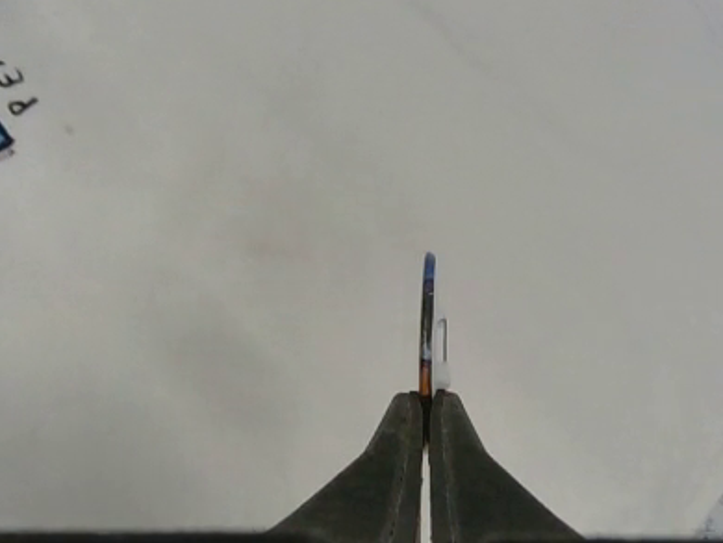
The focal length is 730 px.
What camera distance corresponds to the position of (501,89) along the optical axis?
34.0cm

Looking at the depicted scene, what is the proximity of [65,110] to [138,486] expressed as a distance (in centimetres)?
13.9

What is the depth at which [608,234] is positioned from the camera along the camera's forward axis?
1.109ft

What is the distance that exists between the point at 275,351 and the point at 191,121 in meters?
0.095

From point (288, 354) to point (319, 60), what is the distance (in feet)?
0.413

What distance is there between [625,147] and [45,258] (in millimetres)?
262

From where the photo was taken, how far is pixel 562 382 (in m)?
0.314

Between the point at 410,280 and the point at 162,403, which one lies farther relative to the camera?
the point at 410,280

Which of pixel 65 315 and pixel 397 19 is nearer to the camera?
pixel 65 315

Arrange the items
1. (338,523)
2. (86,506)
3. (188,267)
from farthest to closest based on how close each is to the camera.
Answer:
(188,267) > (86,506) > (338,523)

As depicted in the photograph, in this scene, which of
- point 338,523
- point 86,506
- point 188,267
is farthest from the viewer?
point 188,267

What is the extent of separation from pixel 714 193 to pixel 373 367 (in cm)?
20.8

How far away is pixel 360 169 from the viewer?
0.310 metres

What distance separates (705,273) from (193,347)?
24.7 centimetres

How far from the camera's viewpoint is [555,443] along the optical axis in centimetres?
30.7

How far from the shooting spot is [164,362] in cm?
27.1

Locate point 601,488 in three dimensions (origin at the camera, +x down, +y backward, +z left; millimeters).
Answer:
(96, -307, -106)

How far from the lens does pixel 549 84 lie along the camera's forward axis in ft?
1.143

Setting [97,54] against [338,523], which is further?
[97,54]

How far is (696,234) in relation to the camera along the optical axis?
1.161 feet

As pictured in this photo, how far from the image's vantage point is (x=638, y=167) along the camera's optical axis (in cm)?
35.3

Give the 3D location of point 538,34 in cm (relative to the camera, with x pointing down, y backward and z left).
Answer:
(-11.5, -35.4, -8.6)

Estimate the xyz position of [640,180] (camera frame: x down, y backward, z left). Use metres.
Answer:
(-0.045, -0.351, -0.138)
